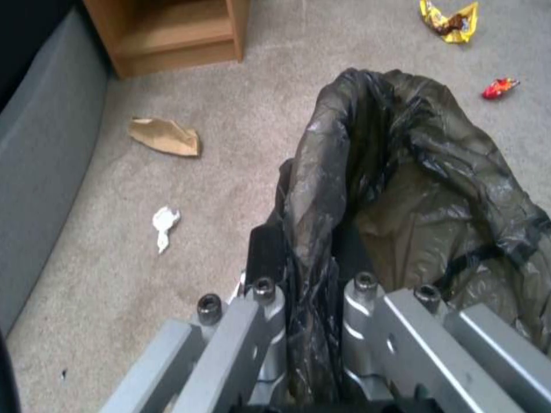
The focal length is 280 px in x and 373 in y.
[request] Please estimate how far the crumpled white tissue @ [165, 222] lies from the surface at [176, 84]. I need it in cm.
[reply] around 39 cm
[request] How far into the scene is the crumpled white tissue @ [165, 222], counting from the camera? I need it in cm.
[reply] around 60 cm
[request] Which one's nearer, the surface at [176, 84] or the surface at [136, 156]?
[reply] the surface at [136, 156]
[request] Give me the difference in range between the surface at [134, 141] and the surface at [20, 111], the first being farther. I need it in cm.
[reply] around 18 cm
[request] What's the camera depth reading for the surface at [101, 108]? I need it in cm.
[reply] around 80 cm
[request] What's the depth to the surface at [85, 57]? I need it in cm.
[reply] around 76 cm
